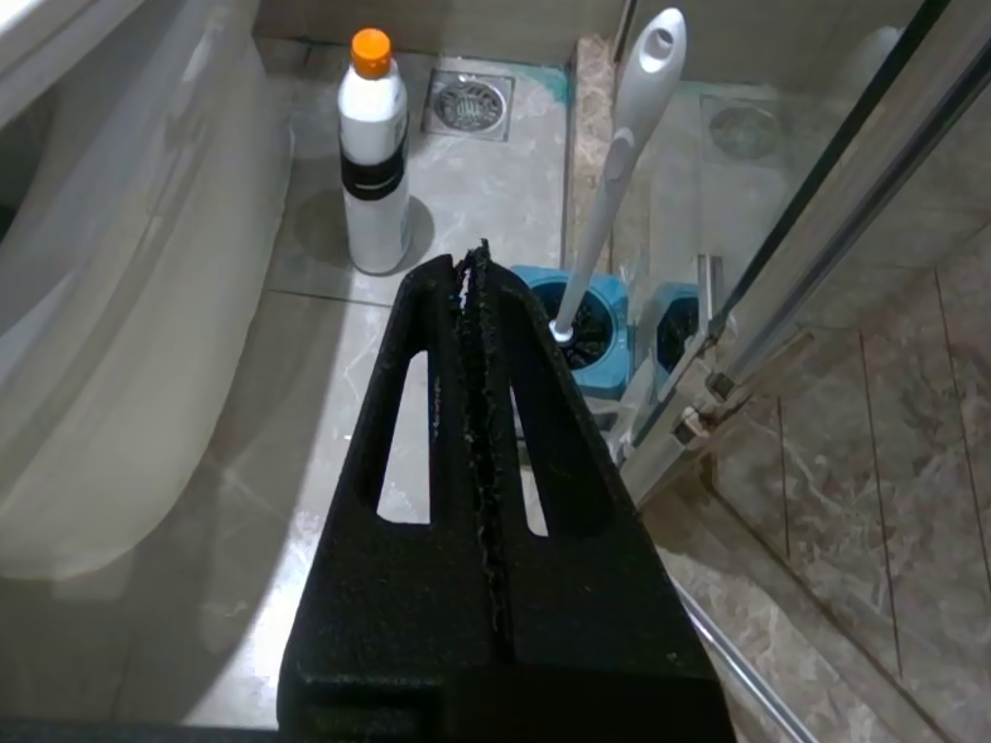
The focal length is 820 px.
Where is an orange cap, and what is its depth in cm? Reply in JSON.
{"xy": [373, 49], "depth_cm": 62.0}
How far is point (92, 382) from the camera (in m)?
0.525
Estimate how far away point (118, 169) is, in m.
0.393
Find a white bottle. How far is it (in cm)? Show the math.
Pixel: (373, 110)
Edges: (342, 152), (404, 151)
Span in pixels = sqrt((404 - 342)^2 + (152 - 151)^2) = 62 px
True span: about 5.2 cm
Depth = focal length * true span / span in pixels = 820 * 5.2 / 62 = 68.8 cm
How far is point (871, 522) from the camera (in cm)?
66.7
